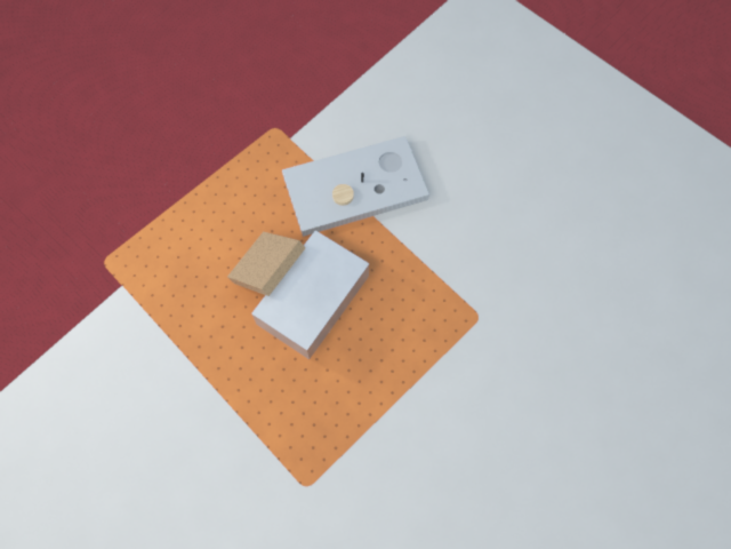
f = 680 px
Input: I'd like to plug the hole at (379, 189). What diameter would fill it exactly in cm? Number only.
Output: 1.5
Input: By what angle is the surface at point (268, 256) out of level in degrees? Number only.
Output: 38
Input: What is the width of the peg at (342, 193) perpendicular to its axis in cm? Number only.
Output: 2.8
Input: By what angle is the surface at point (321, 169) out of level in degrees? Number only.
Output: 0
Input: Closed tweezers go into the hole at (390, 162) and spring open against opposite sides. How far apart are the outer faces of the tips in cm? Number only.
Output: 3.2
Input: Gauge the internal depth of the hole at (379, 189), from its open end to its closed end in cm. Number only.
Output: 1.4
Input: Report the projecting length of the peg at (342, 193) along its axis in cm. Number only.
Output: 0.8
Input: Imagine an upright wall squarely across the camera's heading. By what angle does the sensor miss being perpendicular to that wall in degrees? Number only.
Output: 22
